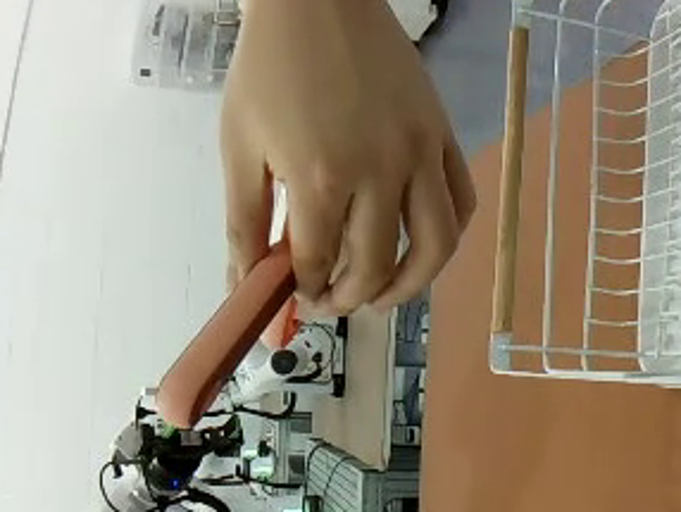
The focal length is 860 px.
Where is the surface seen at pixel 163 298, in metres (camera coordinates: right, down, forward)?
(-1.146, 0.259, 5.480)

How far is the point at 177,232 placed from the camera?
5519mm

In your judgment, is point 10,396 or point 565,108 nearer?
point 565,108

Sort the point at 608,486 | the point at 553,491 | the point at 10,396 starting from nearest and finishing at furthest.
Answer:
1. the point at 608,486
2. the point at 553,491
3. the point at 10,396

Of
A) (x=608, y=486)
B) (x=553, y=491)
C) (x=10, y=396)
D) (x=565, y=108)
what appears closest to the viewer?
(x=608, y=486)

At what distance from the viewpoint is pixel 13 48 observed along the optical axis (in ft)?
17.425

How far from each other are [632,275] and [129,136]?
5.084 meters

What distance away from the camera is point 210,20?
5.600m

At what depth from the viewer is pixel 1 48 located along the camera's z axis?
528.9 centimetres

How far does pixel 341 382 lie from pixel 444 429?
4.967 ft

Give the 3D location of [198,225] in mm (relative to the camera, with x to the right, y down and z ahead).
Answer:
(-922, -209, 5561)

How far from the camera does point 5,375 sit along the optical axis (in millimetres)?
5203

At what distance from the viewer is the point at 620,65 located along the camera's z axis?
2.600 feet

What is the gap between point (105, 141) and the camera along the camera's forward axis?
543.0cm

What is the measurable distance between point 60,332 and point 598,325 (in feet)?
16.394

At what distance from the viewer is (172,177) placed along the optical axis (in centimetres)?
552.5

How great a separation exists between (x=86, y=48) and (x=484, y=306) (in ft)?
16.172

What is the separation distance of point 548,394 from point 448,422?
1.033ft

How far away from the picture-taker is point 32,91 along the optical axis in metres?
5.320

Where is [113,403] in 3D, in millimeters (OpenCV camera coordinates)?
(-1476, 913, 5368)

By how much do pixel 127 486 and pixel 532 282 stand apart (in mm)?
643

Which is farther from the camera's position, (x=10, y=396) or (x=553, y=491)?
(x=10, y=396)
